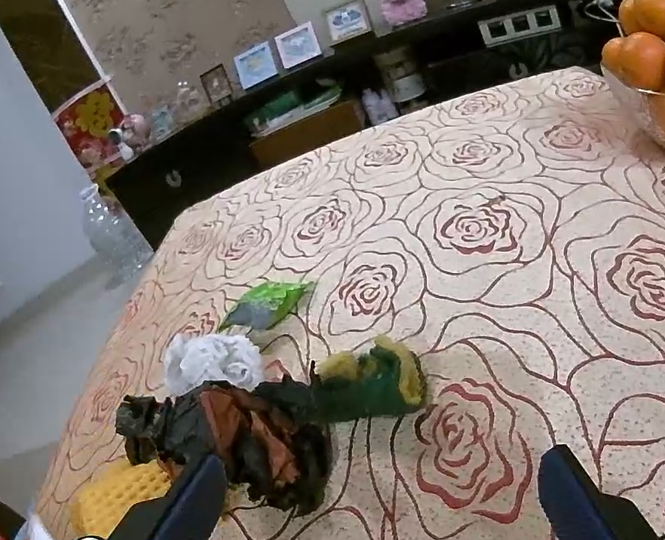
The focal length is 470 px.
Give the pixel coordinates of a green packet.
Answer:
(270, 304)

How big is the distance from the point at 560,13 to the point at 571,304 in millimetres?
1254

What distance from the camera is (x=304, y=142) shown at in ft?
4.788

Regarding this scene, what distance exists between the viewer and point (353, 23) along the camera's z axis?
125.6 centimetres

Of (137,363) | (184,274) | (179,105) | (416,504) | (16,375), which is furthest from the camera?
(16,375)

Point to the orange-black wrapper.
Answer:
[251,436]

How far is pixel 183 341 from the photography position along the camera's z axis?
309mm

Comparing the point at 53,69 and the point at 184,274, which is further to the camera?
the point at 53,69

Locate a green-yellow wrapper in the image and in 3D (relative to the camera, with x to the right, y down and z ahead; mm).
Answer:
(375,383), at (21, 55, 222)

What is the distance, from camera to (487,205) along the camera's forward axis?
1.170 ft

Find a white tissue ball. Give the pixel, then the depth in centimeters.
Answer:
(213,360), 27.8 centimeters

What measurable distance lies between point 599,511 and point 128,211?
170.1cm

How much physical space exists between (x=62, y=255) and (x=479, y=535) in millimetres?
2590

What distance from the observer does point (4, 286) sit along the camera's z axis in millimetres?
2365

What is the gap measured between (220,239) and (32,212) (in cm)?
213.3

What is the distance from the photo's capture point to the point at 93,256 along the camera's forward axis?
223.0 cm

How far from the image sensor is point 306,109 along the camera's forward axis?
1421 millimetres

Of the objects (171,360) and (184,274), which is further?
(184,274)

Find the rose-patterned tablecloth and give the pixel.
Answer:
[651,368]

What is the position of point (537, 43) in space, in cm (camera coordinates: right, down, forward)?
(54.9, -66.1, 111.2)

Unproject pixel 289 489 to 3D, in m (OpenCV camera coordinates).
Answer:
(-0.022, 0.105, 0.206)

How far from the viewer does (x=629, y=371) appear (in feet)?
0.612
